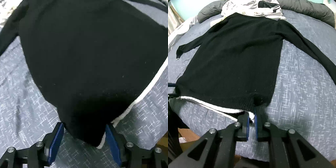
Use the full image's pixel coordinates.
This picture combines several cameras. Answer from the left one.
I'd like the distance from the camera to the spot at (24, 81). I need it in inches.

7.1 in, roughly.

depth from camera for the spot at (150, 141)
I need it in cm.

I'd say 12.1 cm.

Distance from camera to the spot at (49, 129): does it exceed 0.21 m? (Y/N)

N.

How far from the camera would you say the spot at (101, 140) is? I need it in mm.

I'd say 128 mm.

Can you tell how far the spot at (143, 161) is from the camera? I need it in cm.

Looks like 5.3 cm.

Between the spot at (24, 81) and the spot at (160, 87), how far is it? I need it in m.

Looks like 0.277 m.

